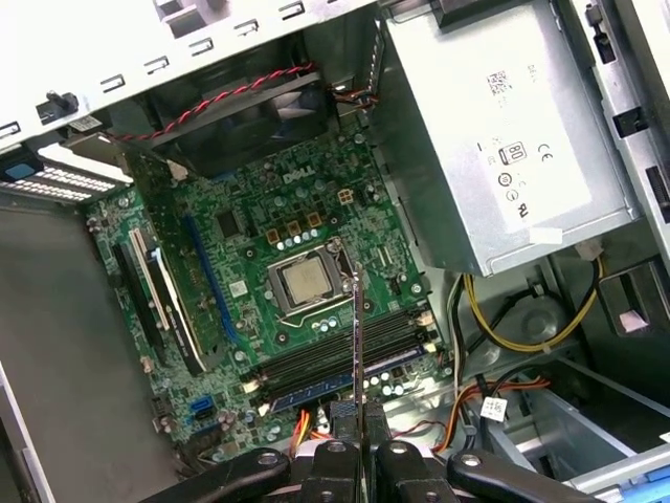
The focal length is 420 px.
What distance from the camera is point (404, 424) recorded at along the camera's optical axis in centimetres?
35.1

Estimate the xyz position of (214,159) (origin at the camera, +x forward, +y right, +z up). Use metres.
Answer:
(0.256, -0.073, 0.059)

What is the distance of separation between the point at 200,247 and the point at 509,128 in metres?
0.245

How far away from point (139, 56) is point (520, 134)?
0.596 ft

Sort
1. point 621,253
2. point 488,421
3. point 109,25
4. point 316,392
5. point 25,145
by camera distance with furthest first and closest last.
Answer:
1. point 109,25
2. point 316,392
3. point 488,421
4. point 621,253
5. point 25,145

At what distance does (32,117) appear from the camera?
189 millimetres

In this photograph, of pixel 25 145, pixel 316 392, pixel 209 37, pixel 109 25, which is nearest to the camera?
pixel 209 37

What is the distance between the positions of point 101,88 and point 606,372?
37.5cm

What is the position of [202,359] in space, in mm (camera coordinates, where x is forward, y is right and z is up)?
(278, -87, -70)

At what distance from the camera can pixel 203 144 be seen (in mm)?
227

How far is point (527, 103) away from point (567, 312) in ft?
0.709

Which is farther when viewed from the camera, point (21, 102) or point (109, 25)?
point (109, 25)

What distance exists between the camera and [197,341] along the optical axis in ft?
0.900

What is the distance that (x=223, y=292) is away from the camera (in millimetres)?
345

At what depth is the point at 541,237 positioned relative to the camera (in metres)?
0.199

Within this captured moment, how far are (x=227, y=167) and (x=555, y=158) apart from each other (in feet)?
0.647

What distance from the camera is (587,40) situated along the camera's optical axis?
18.8 centimetres

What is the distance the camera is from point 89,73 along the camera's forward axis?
0.187m

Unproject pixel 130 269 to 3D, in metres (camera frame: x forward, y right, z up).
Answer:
(0.344, -0.168, -0.012)

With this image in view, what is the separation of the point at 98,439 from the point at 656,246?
1.129ft

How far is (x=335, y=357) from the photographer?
0.340 metres

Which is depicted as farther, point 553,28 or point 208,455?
point 208,455

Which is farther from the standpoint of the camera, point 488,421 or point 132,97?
point 488,421
